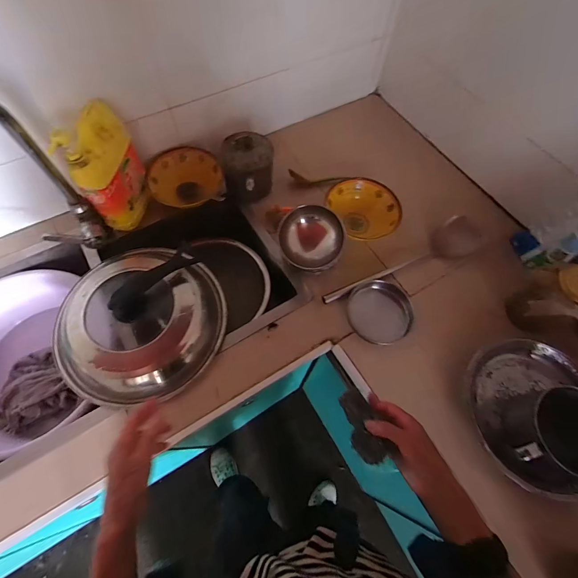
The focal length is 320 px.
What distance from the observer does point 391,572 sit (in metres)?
0.375

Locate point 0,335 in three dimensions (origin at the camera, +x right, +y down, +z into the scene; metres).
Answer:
(-0.644, 0.105, 0.711)

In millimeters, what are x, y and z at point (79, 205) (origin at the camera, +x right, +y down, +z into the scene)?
(-417, -167, 632)

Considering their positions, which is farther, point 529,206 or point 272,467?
point 272,467

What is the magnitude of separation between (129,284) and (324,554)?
1.633 feet

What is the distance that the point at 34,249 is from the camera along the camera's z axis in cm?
67.6

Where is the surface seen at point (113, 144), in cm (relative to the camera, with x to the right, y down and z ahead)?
(-33.1, -27.4, 60.2)

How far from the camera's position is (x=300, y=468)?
116.9 centimetres

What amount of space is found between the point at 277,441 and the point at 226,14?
1276 millimetres

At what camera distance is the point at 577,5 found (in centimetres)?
52.8

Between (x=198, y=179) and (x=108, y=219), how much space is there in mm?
241

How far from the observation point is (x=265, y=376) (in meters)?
0.636

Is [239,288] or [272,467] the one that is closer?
[239,288]

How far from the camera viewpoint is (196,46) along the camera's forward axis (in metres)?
0.732

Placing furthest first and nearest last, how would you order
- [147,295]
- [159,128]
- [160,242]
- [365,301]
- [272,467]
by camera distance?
[272,467]
[160,242]
[159,128]
[365,301]
[147,295]

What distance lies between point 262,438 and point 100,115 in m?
1.096

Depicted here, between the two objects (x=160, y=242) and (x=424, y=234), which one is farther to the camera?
(x=160, y=242)

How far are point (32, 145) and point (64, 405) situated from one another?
51.2cm

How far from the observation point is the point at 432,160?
92.3 cm

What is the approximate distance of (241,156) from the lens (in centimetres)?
69.4

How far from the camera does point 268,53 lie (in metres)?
0.741

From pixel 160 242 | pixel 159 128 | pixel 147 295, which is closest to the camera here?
pixel 147 295

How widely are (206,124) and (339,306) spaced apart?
575 mm
